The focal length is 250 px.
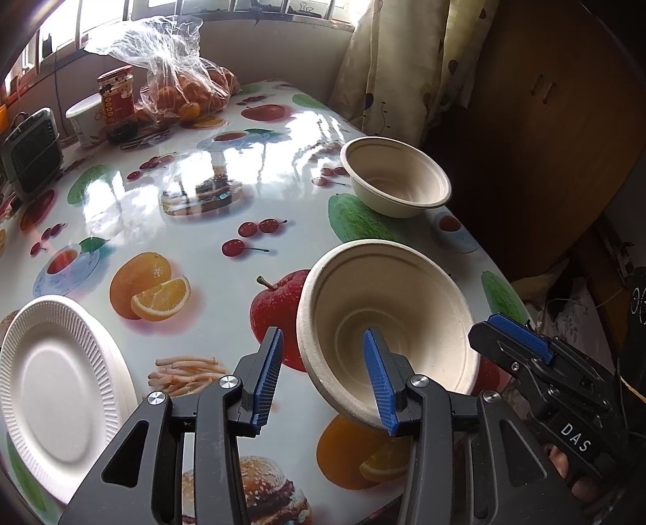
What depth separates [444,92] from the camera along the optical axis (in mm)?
643

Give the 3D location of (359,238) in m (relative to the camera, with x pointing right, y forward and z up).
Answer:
(0.039, 0.249, 0.033)

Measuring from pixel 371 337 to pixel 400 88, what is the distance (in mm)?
574

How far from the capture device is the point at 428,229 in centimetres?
27.5

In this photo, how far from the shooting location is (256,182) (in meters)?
0.27

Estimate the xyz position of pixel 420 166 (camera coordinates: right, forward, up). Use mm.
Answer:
(127, 280, 135)

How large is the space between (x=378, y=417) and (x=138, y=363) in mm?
165

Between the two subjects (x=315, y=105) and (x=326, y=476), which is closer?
(x=326, y=476)

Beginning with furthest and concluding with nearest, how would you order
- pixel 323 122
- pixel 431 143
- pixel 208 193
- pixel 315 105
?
pixel 431 143
pixel 315 105
pixel 323 122
pixel 208 193

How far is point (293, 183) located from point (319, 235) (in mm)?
83

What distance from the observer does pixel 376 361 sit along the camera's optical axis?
92mm

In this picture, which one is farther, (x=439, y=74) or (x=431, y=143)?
(x=431, y=143)

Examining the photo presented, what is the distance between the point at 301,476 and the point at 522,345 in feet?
0.52

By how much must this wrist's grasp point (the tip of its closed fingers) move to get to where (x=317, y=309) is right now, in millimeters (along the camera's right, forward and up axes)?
(-2, 14, 12)

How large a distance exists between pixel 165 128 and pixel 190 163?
0.15 metres

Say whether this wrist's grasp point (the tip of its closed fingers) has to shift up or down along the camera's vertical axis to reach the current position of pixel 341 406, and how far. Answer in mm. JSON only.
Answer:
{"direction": "down", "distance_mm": 29}

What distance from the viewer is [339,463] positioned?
0.13 meters

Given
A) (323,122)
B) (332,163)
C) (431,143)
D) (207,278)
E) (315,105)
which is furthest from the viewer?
(431,143)

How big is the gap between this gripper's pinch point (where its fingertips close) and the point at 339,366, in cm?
3.4

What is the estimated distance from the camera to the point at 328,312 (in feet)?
0.51

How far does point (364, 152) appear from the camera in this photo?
0.28m

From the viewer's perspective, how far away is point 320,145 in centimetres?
33.8

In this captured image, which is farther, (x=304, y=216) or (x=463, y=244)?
(x=463, y=244)

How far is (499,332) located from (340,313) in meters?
0.10

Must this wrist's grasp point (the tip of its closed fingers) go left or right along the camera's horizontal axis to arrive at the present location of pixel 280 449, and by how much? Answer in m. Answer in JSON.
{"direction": "left", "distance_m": 0.027}

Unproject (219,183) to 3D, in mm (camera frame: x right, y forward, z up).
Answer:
(-116, 253, 99)

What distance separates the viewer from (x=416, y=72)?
396 millimetres
